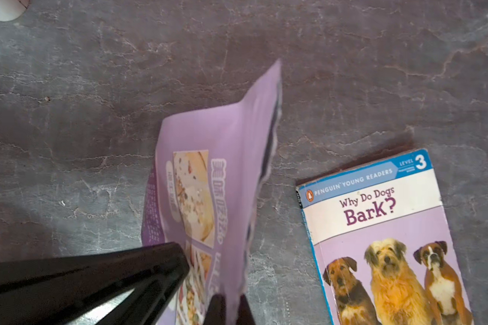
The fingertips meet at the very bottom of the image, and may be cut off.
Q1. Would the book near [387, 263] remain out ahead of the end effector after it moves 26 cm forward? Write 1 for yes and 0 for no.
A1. 0

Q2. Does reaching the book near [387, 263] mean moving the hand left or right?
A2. right

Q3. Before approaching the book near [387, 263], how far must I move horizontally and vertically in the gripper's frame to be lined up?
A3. 18.2 cm to the right / 13.3 cm down

